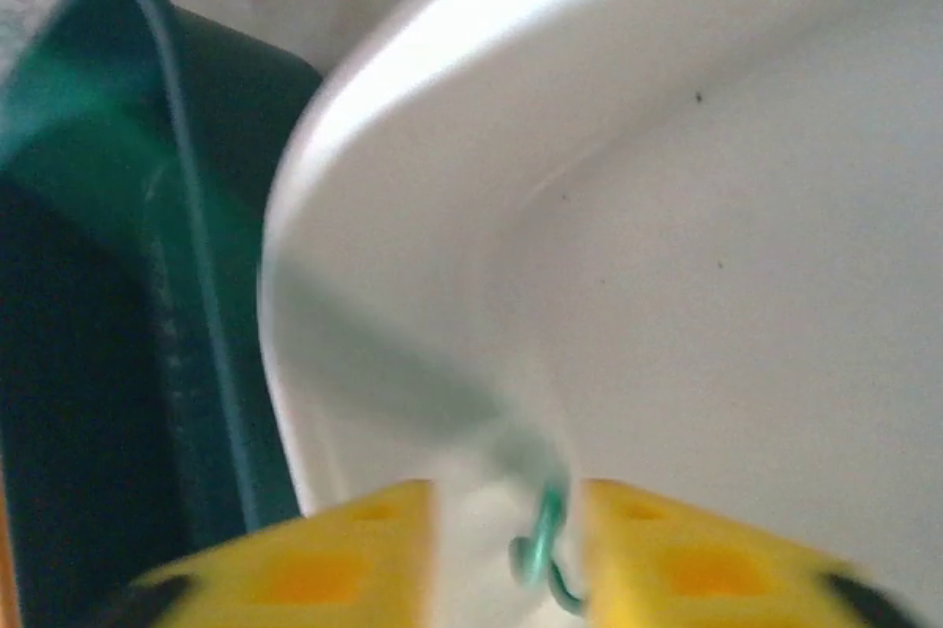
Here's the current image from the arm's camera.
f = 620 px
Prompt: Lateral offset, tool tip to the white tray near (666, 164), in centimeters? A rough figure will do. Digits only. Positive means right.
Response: 4

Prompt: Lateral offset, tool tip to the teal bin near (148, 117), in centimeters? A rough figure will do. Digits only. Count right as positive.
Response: -14

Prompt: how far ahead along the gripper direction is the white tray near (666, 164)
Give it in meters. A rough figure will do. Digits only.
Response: 0.07

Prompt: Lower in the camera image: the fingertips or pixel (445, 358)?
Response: the fingertips

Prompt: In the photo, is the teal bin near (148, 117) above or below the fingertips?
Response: above

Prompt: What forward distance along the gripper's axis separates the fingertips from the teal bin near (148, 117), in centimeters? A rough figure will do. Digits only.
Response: 18

